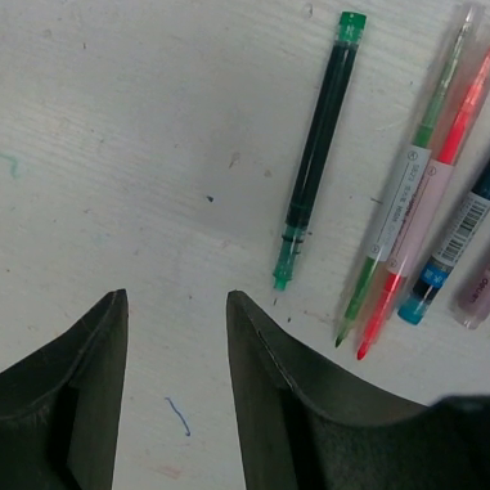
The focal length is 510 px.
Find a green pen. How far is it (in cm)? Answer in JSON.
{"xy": [408, 169], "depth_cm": 19.3}
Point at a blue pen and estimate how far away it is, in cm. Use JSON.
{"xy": [468, 217], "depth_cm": 19.4}
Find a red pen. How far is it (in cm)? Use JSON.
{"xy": [425, 202], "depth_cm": 19.5}
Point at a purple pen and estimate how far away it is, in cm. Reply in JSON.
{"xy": [473, 305], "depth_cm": 20.2}
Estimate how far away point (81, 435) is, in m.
0.08
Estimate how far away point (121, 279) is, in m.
0.24
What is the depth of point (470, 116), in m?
0.18
